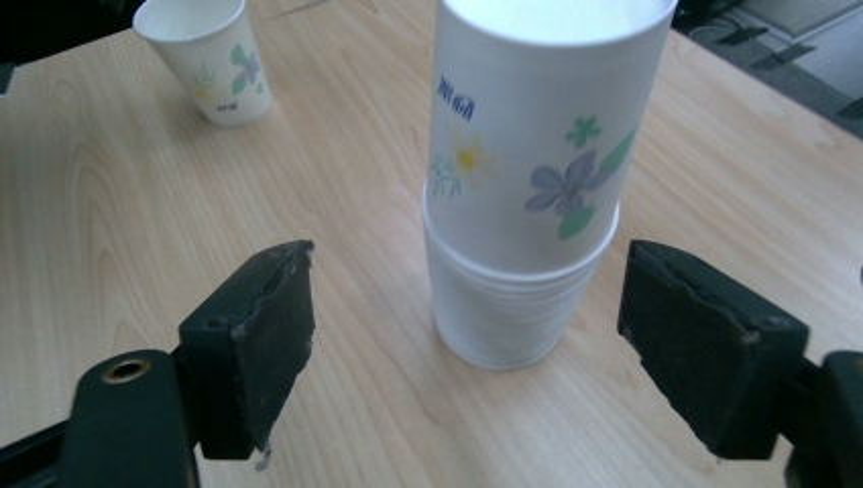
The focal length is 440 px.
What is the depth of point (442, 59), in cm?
10.7
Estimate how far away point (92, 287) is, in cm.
27.4
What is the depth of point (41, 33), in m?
0.444
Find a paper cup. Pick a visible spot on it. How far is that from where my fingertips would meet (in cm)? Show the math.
Where the fingertips would meet: pixel (465, 269), depth ≈ 11.2 cm
Paper cup: pixel (546, 64), depth ≈ 9.1 cm
Ahead = object depth - fingertip depth = 9.1 - 11.2 = -2.1 cm
Right of the fingertips ≈ 1.5 cm
Down from the fingertips ≈ -4.3 cm
Straight-line distance = √(ahead² + right² + down²) = √((-2.1)² + 1.5² + (-4.3)²) = 5.0 cm
